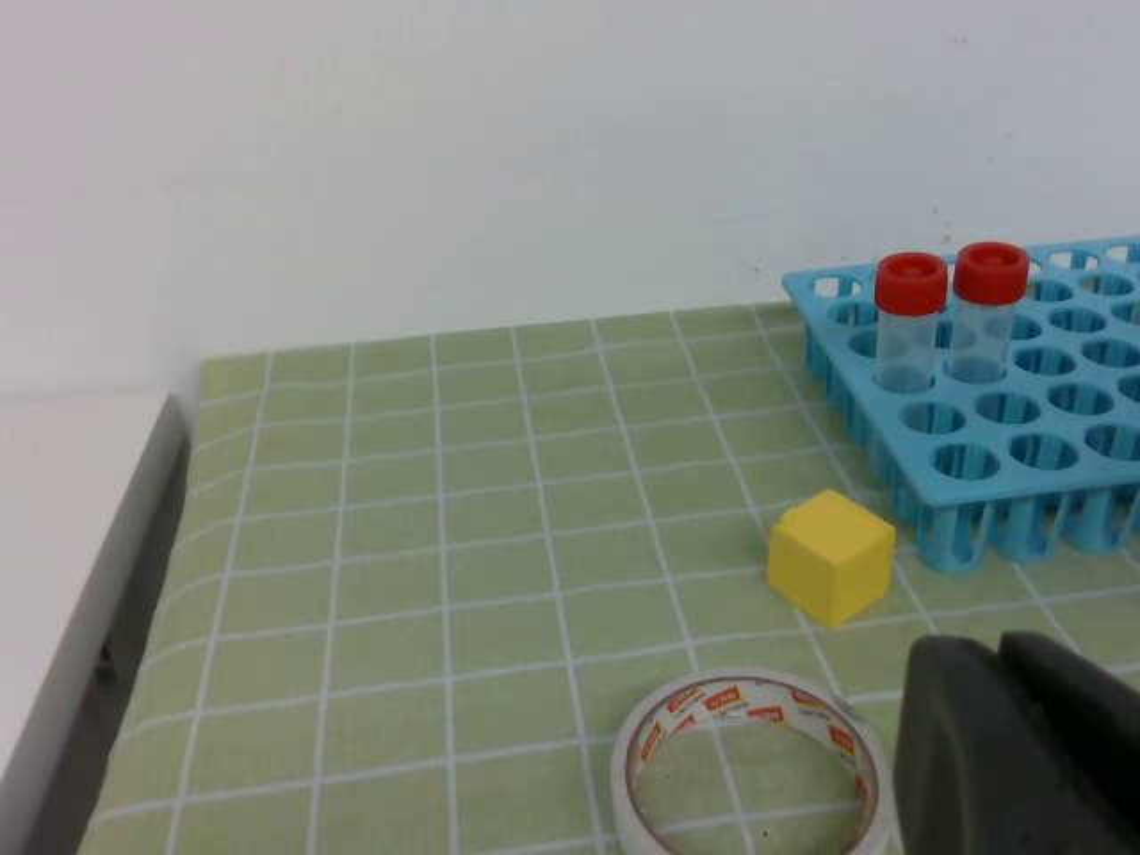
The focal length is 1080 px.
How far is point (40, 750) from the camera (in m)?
0.46
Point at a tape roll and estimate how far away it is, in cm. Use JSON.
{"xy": [725, 693], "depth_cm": 40.4}
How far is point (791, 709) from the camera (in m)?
0.40
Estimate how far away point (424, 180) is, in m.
0.62
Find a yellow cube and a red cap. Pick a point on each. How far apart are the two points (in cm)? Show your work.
Yellow cube: pixel (829, 556), depth ≈ 43.1 cm
Red cap: pixel (991, 271), depth ≈ 46.6 cm
Offset across the image ≈ 14.1 cm
Depth offset = 46.6 - 43.1 = 3.5 cm
Straight-line distance = √(offset across the image² + depth offset²) = √(14.1² + 3.5²) = 14.5 cm
